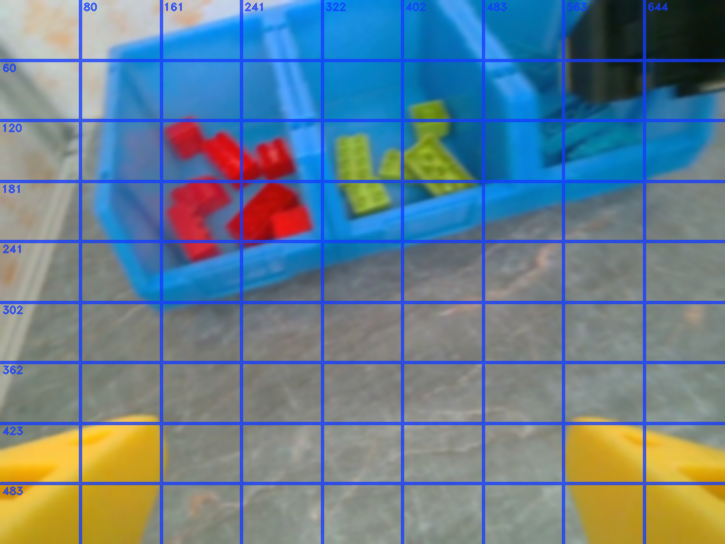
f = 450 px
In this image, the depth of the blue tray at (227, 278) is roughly 34.2 cm.
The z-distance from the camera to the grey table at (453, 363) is 33.1 cm.
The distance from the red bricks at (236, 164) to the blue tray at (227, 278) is 14.6 cm.
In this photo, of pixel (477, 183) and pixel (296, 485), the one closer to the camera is pixel (296, 485).
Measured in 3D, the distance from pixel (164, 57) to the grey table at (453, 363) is 37.6 cm.
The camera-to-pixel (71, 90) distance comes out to 53.2 cm.
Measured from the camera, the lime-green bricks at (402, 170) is 41.0 cm away.
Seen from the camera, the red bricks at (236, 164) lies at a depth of 43.6 cm.
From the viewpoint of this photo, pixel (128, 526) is 8.1 cm away.
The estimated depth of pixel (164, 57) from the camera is 41.2 cm.
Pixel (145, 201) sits 36.3 cm from the camera.
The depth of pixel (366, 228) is 33.6 cm.
